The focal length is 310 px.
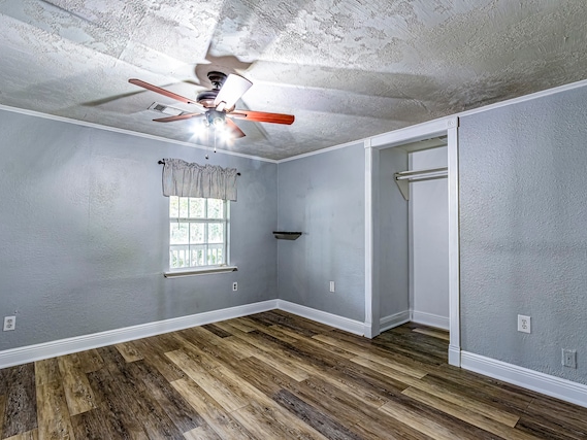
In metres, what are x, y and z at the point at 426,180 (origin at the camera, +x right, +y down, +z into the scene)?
(1.88, -0.55, 4.40)

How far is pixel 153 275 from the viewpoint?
12.9ft

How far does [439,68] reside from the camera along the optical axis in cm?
216

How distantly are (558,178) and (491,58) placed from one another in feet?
3.84

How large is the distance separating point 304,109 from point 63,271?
298cm

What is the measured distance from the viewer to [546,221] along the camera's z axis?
8.22 feet

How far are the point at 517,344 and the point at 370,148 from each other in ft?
8.08

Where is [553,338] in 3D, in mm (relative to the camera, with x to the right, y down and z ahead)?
(2062, 940, 2455)

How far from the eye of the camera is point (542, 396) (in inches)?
95.6

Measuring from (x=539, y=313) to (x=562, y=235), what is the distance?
66cm

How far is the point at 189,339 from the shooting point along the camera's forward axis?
3709 millimetres

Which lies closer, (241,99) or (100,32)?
(100,32)

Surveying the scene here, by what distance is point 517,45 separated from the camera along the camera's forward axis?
187cm

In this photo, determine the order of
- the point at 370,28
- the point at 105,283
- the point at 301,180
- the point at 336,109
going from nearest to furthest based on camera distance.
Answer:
the point at 370,28
the point at 336,109
the point at 105,283
the point at 301,180

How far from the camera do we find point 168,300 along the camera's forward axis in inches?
158

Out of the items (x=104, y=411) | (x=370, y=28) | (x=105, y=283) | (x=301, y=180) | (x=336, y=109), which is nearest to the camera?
(x=370, y=28)

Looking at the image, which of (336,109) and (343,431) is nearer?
(343,431)

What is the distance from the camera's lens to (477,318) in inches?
113

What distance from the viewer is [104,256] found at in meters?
3.57

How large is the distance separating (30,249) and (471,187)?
432 cm

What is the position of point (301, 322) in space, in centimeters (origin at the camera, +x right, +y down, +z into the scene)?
(12, 143, 439)

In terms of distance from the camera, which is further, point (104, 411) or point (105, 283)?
point (105, 283)

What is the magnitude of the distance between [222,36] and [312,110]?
4.22 feet
